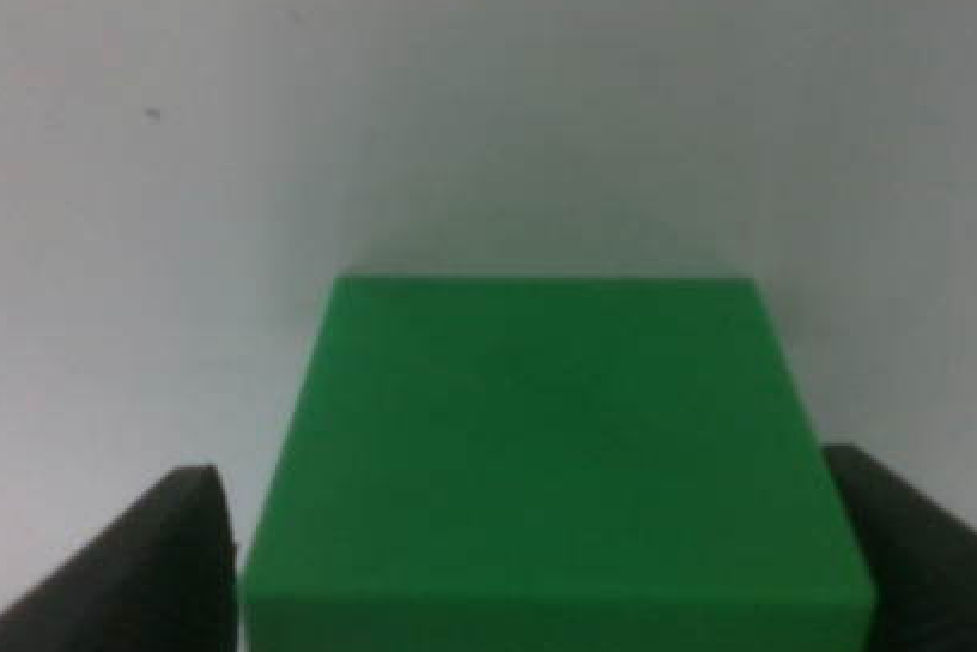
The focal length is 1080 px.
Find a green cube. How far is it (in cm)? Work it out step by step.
Pixel: (559, 533)
Edge pixels: (271, 488), (832, 488)
Size in pixels = 832 − 271 = 561 px
True size ≈ 5.0 cm
Distance = focal length × true size ÷ size in pixels = 1080 × 5.0 ÷ 561 = 9.6 cm
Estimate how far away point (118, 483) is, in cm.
14.3
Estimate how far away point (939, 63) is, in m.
0.116
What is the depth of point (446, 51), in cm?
11.7
